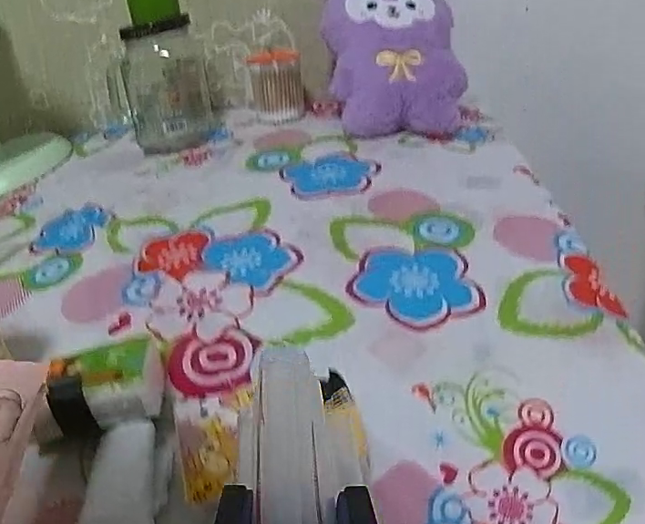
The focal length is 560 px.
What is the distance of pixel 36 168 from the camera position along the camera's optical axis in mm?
582

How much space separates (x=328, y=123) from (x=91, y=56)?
1.061ft

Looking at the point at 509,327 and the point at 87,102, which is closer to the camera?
the point at 509,327

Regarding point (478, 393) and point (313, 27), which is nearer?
point (478, 393)

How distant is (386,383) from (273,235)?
0.544 ft

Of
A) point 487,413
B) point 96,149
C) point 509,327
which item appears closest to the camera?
point 487,413

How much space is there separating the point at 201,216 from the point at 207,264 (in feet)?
0.252

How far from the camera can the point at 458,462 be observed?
223mm

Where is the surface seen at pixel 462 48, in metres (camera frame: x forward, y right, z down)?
(0.650, 0.173, -0.269)

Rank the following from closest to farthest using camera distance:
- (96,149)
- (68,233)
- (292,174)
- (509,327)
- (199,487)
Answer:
1. (199,487)
2. (509,327)
3. (68,233)
4. (292,174)
5. (96,149)

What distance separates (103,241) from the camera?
418 millimetres

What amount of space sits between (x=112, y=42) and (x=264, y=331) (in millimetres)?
520

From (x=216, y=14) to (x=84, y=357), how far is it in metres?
0.516

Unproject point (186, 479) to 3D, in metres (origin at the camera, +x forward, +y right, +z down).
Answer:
(0.198, -0.052, 0.082)

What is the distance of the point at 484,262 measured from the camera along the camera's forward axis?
352 millimetres

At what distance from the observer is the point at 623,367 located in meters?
0.262

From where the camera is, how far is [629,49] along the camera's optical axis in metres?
0.631

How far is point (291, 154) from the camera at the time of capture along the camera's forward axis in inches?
20.85

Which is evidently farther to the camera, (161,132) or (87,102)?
(87,102)

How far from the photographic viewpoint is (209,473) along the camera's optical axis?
19.8cm

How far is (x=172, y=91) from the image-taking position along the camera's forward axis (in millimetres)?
541

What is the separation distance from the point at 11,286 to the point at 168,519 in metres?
0.261

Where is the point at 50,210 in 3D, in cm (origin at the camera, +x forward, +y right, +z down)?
(48.8, -25.4, -5.6)
